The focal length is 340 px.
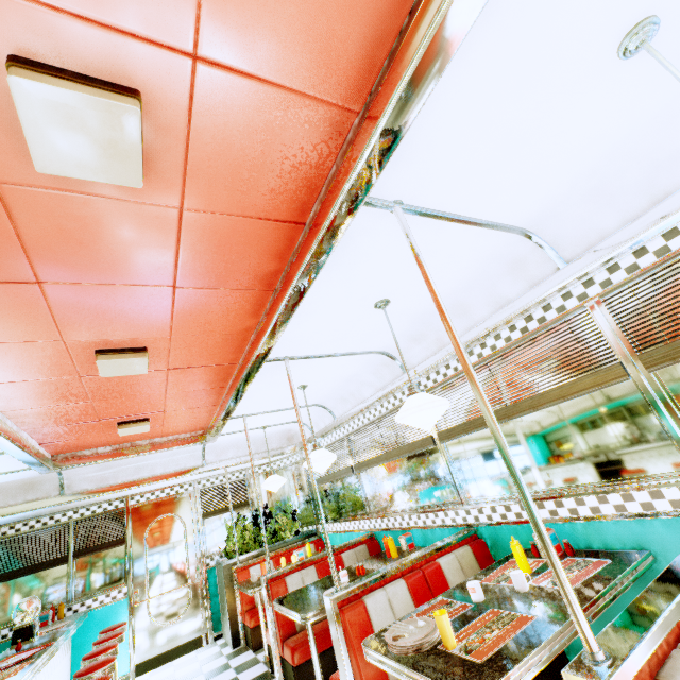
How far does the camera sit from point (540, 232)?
2465 mm

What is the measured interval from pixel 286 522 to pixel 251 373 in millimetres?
4685

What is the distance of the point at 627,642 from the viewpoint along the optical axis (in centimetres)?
115

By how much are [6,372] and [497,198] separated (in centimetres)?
364

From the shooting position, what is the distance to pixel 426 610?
2.31m

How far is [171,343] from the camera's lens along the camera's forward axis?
2.82 metres

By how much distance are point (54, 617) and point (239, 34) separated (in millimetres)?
7602

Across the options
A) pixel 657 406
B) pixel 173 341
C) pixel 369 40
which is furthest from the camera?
pixel 173 341

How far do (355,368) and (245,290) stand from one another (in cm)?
227

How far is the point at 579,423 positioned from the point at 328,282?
2167 millimetres

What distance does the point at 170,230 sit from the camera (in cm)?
177

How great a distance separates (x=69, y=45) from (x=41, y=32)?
0.06 metres

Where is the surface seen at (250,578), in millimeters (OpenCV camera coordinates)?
(-1400, 3719, 5301)

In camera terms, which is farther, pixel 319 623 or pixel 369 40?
pixel 319 623

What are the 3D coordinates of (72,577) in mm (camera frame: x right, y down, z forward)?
(-4356, 3871, 5543)

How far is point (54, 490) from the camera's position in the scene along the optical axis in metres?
5.08

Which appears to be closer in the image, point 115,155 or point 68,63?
point 68,63

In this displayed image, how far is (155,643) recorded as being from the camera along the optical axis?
18.3 ft

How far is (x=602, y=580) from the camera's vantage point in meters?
2.01

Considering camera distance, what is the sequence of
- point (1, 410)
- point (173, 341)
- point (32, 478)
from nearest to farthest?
point (173, 341), point (1, 410), point (32, 478)

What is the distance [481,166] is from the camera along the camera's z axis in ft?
5.88

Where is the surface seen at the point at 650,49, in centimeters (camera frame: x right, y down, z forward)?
(123, -115, 134)

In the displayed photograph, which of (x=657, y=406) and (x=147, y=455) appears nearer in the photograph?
(x=657, y=406)
